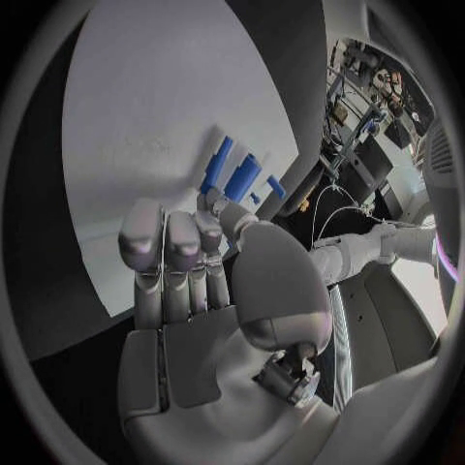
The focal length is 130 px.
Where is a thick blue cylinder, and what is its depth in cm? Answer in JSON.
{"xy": [244, 174], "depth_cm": 14.0}
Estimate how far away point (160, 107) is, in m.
0.061
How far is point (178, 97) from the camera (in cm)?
6.4
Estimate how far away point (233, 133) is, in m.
0.119
